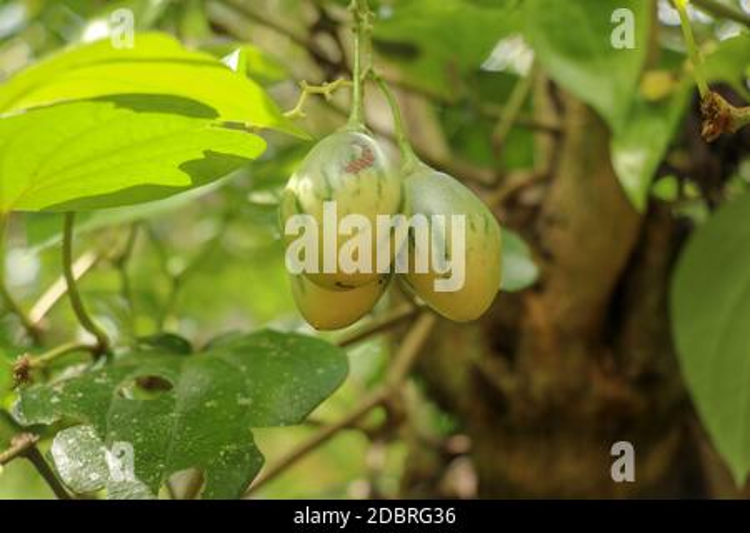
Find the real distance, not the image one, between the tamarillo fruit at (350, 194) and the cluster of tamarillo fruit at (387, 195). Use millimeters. 13 millimeters.
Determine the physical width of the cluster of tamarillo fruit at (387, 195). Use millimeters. 83 millimeters.
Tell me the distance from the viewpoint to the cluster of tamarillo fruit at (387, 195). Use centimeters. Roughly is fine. 57 centimeters.
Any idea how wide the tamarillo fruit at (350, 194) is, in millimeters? 40 millimeters.
